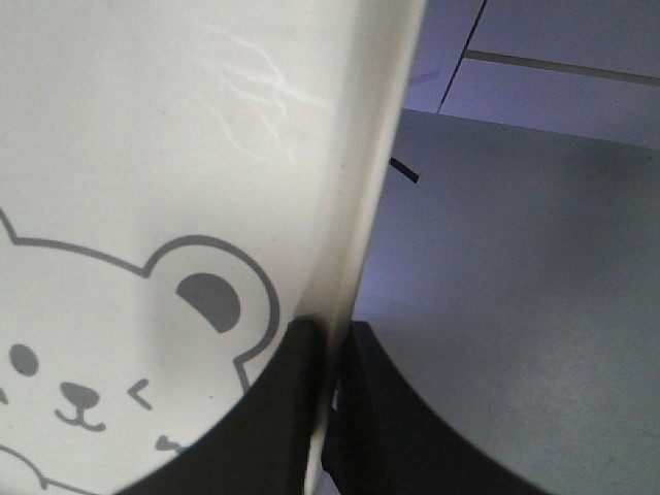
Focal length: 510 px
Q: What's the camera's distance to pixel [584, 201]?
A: 1066 millimeters
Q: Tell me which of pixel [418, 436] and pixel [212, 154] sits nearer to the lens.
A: pixel [418, 436]
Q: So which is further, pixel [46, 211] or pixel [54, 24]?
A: pixel [46, 211]
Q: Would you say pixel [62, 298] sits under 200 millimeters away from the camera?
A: yes
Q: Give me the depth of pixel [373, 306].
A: 1082 millimeters
